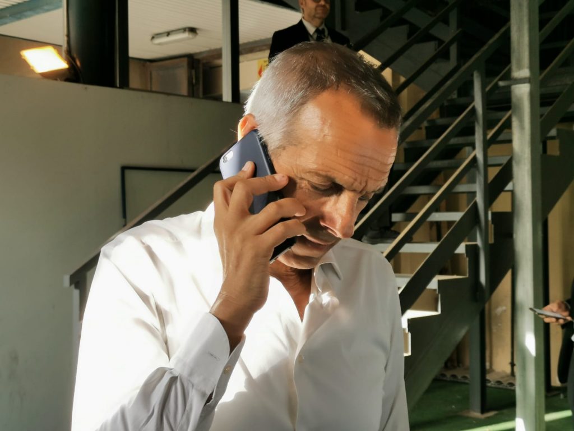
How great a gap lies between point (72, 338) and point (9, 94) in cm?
177

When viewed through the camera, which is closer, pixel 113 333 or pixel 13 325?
pixel 113 333

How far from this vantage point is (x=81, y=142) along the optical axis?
4699 millimetres

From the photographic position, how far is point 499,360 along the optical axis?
21.0ft

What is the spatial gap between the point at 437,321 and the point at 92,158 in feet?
9.01

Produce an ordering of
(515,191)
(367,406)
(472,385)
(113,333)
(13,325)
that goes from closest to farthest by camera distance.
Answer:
(113,333)
(367,406)
(515,191)
(13,325)
(472,385)

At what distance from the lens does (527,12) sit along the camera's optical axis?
11.6ft

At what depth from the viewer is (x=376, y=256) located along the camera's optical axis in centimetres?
151

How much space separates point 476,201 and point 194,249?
2.87 m

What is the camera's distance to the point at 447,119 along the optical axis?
5.20 m

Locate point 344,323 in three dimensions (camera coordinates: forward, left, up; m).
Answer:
(1.32, -0.12, -0.22)

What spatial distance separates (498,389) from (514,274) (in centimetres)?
261

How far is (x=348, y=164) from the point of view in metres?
1.14

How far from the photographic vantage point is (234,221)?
3.23ft

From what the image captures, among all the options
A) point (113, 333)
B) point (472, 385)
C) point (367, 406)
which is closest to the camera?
point (113, 333)

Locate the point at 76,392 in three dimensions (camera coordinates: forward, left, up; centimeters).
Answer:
(105, 34, -29)

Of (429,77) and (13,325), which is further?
(429,77)

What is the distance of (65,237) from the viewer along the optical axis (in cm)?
462

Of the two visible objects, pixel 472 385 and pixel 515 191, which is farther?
pixel 472 385

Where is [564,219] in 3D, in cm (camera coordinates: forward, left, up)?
(599, -256, -3)

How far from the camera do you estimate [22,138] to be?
443 cm

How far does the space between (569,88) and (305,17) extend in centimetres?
185

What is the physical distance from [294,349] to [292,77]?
510 mm
